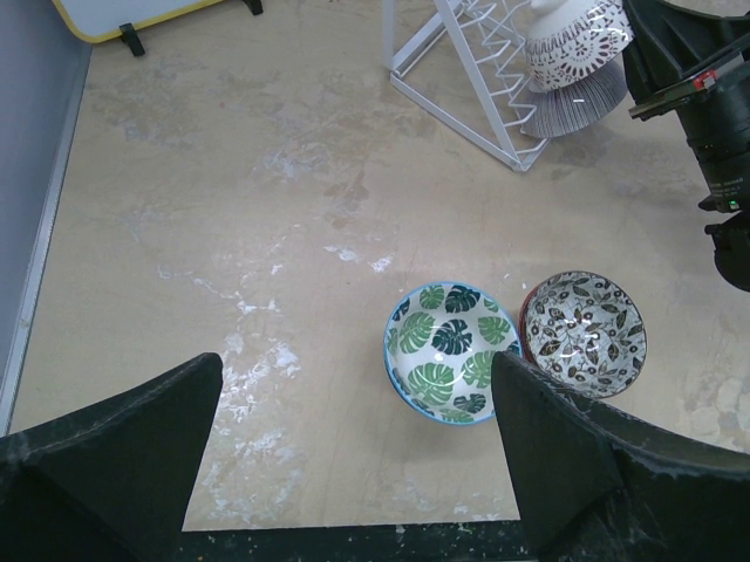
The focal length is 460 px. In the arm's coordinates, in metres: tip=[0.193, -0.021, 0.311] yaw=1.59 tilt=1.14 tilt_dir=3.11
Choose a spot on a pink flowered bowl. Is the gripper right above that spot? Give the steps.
Pink flowered bowl: at (577, 35)
Spot straight below the gripper: (329, 406)
Gap right in the picture ≈ 0.190 m
Gap up in the picture ≈ 0.292 m
Picture right, in the arm's axes = (cos(yaw), sin(yaw)) = (cos(1.59), sin(1.59)) = (-0.019, 1.000)
Picture up, in the arm's axes = (-sin(yaw), cos(yaw)) = (-1.000, -0.019)
Move = gap right × picture right + gap up × picture up = 0.190 × (-0.019, 1.000) + 0.292 × (-1.000, -0.019) = (-0.296, 0.184) m
Target = tip + move = (0.193, -0.021) + (-0.296, 0.184) = (-0.103, 0.163) m
Distance to move = √((-0.296)² + 0.184²) = 0.349 m
Lined up (within 0.02 m)? 0.349 ≥ 0.02, so no
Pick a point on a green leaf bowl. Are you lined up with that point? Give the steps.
Green leaf bowl: at (447, 328)
Spot straight below the gripper: (329, 406)
Gap right in the picture ≈ 0.108 m
Gap up in the picture ≈ 0.072 m
Picture right, in the arm's axes = (cos(yaw), sin(yaw)) = (cos(1.59), sin(1.59)) = (-0.019, 1.000)
Picture up, in the arm's axes = (-sin(yaw), cos(yaw)) = (-1.000, -0.019)
Move = gap right × picture right + gap up × picture up = 0.108 × (-0.019, 1.000) + 0.072 × (-1.000, -0.019) = (-0.074, 0.107) m
Target = tip + move = (0.193, -0.021) + (-0.074, 0.107) = (0.119, 0.086) m
Distance to move = √((-0.074)² + 0.107²) = 0.130 m
Lined up (within 0.02 m)? 0.130 ≥ 0.02, so no
